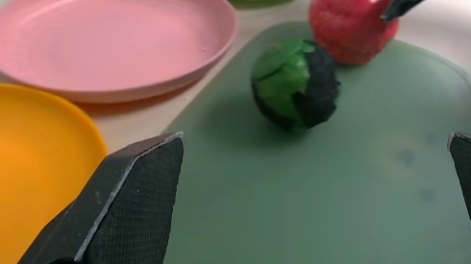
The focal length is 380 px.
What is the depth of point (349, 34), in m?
0.30
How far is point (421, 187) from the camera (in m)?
0.24
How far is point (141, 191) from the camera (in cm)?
7.4
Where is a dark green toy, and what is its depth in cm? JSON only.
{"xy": [294, 83], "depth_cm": 22.0}
